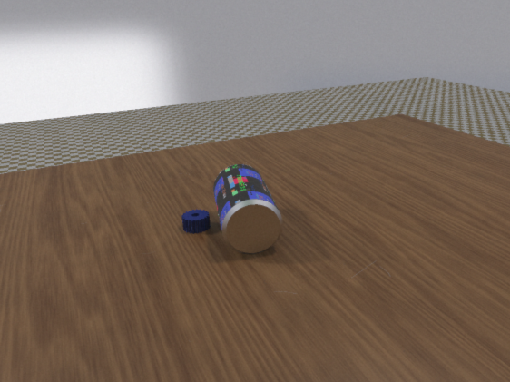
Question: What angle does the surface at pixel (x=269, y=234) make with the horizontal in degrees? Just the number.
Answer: 90

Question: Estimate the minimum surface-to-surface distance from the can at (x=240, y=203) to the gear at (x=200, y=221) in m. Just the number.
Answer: 0.012

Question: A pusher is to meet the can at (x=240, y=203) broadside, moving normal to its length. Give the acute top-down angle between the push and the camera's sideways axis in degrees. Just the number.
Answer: 8

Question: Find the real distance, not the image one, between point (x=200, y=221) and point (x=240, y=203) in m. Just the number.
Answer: 0.093

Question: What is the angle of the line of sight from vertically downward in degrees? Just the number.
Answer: 67

